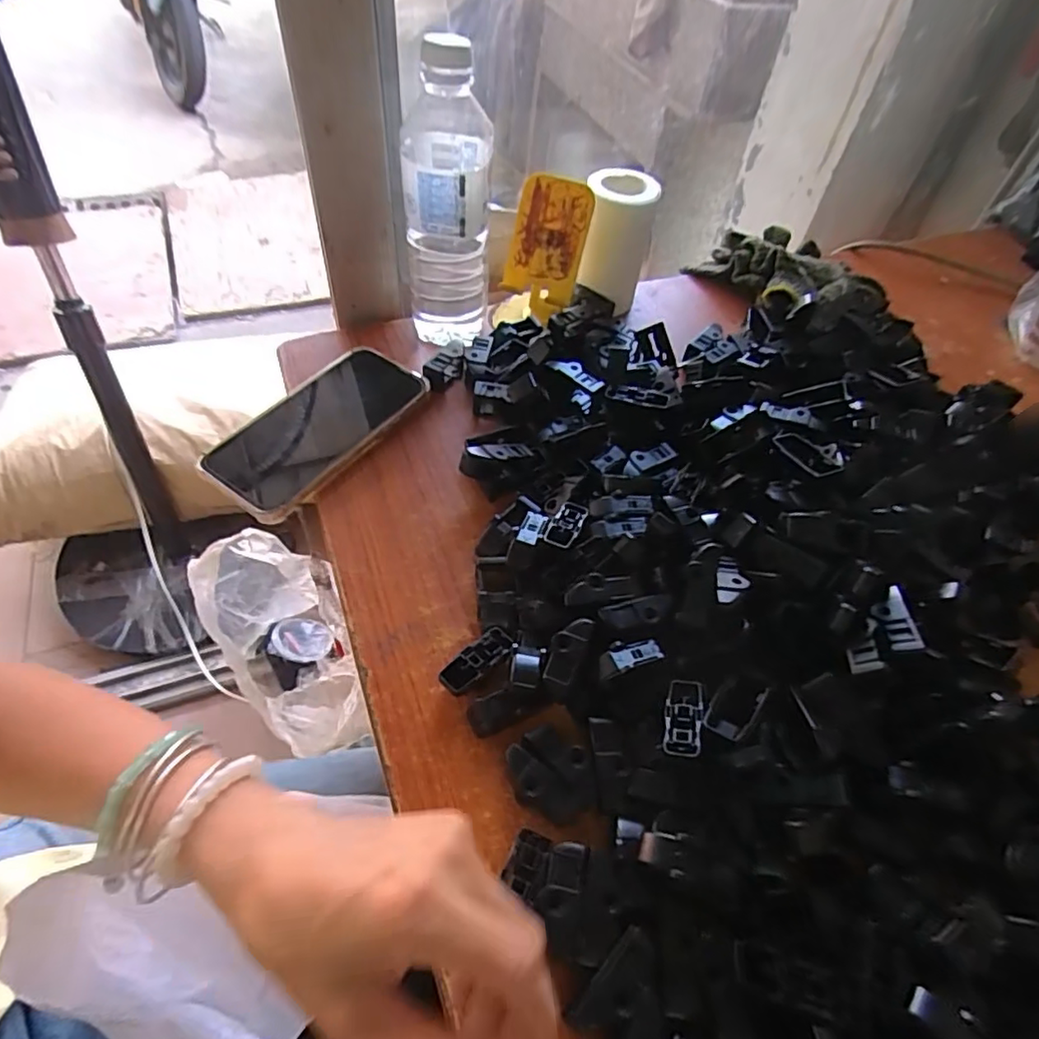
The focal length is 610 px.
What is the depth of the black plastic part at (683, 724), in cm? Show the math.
Endpoints: (687, 681), (679, 757)
Actual size ≈ 4.0 cm
Apparent size = √((687 − 679)² + (757 − 681)²) = 76 px
Depth = focal length × actual size / apparent size = 610 × 4.0 / 76 = 32.1 cm
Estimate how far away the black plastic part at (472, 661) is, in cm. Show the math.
Endpoints: (446, 689), (508, 632)
Actual size ≈ 4.8 cm
Apparent size = √((508 − 446)² + (689 − 632)²) = 84 px
Depth = focal length × actual size / apparent size = 610 × 4.8 / 84 = 34.9 cm
